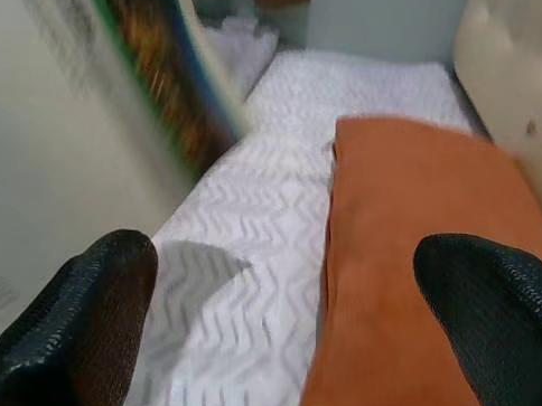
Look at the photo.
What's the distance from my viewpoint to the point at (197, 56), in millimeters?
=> 338 millimeters
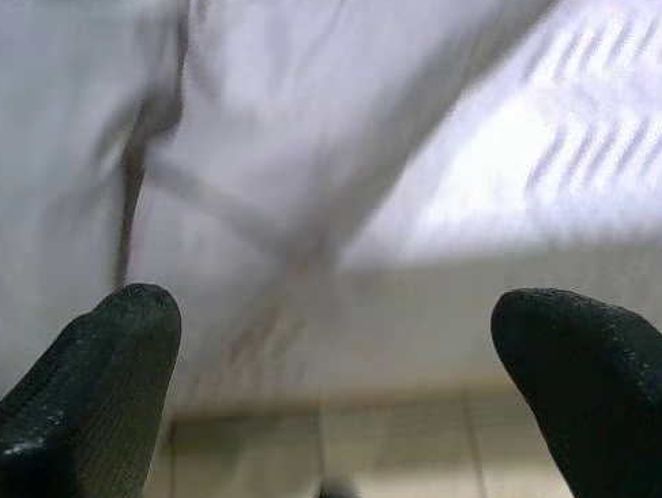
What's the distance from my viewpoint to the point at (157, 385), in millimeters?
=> 89 millimeters
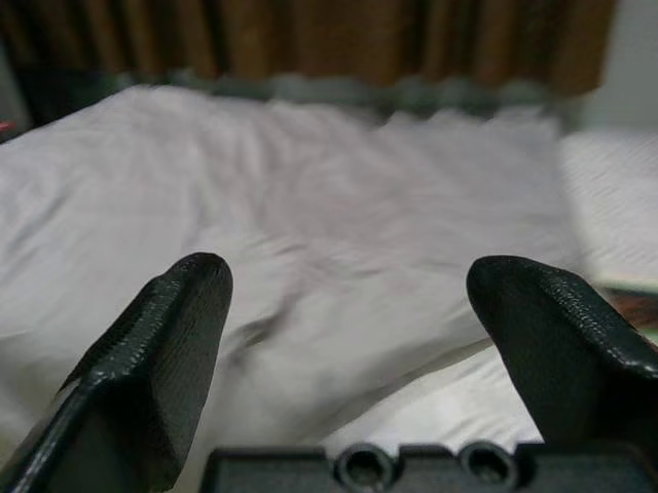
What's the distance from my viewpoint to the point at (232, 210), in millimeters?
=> 714 millimeters
